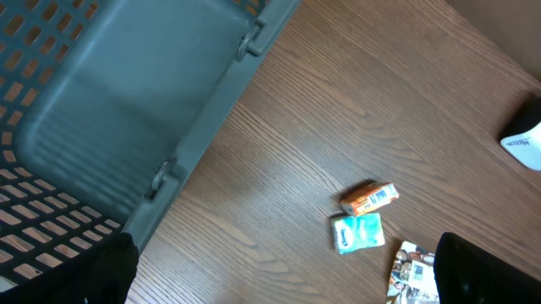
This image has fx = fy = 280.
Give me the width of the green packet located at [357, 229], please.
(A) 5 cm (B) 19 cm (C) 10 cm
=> A
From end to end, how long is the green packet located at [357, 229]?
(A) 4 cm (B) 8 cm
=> B
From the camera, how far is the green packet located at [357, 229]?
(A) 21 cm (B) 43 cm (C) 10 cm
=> B
